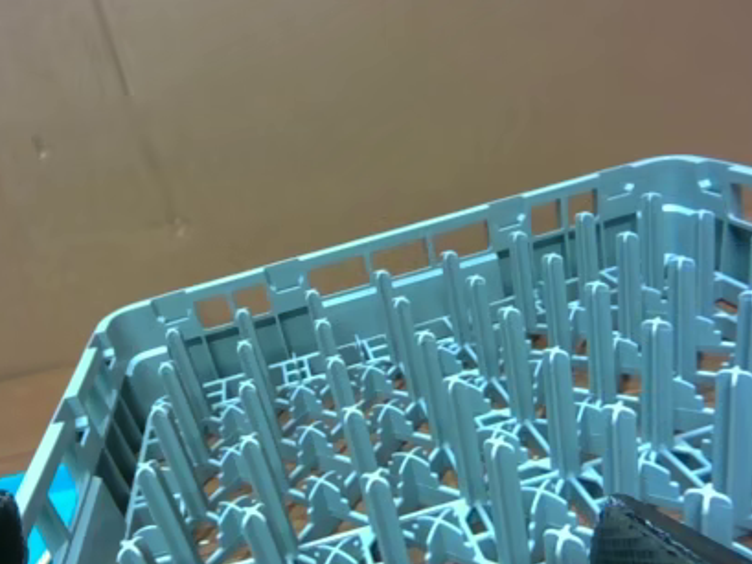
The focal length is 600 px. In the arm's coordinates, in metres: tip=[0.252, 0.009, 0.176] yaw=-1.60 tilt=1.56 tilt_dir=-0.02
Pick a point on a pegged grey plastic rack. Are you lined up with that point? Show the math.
Pegged grey plastic rack: pixel (344, 458)
Where the gripper would land if it went straight down: below the image
Error right in the image ≈ -0.022 m
Error up in the image ≈ 0.225 m
Image right, in the arm's axes = (cos(yaw), sin(yaw)) = (cos(-1.60), sin(-1.60)) = (-0.029, -1.000)
Image up, in the arm's axes = (-sin(yaw), cos(yaw)) = (1.000, -0.029)
Move = error right × image right + error up × image up = -0.022 × (-0.029, -1.000) + 0.225 × (1.000, -0.029) = (0.226, 0.015) m
Goal = tip + move = (0.252, 0.009) + (0.226, 0.015) = (0.478, 0.024) m
Length of the move = √(0.226² + 0.015²) = 0.226 m
Lined up (within 0.02 m)? 0.226 ≥ 0.02, so no
